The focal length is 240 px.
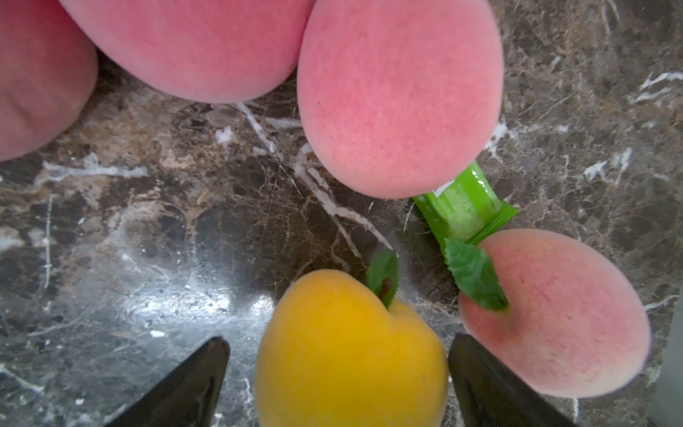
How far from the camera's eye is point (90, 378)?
0.125 metres

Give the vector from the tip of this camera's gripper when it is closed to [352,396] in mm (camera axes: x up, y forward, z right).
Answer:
(-4, -19, 3)

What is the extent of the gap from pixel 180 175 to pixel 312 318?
9.5 centimetres

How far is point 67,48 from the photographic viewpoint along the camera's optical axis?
82 mm

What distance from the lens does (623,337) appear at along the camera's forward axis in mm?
96

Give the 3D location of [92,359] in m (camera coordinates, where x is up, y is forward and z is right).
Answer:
(-0.072, 0.124, -0.129)

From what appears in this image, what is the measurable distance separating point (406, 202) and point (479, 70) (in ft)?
0.284

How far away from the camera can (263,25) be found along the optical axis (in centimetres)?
6.8

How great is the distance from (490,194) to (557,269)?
48mm

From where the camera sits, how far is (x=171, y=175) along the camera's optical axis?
0.121 meters

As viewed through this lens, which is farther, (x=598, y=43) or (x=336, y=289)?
(x=598, y=43)

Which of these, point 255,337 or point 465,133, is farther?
point 255,337

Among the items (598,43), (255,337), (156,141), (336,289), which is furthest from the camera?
(598,43)

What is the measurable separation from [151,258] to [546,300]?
189mm

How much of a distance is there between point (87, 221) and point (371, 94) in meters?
0.146

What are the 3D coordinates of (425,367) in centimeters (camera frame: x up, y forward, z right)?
(-5.2, 8.6, 3.0)

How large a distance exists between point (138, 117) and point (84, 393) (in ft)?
0.449

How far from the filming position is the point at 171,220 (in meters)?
0.124

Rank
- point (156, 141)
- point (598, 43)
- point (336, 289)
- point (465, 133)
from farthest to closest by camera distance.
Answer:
1. point (598, 43)
2. point (156, 141)
3. point (336, 289)
4. point (465, 133)

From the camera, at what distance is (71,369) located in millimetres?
123

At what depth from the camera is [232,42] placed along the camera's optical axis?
2.67 inches

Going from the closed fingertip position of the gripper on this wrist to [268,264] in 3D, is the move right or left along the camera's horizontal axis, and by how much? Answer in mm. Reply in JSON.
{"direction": "left", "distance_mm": 42}

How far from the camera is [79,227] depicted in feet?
0.380

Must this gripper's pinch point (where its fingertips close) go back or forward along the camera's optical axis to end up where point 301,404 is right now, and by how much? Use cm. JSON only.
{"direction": "back", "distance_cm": 1.7}

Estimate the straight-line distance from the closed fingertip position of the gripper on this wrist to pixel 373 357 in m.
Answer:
0.018

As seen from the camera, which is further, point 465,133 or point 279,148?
point 279,148

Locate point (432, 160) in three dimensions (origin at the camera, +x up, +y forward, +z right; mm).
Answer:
(15, 76, 29)
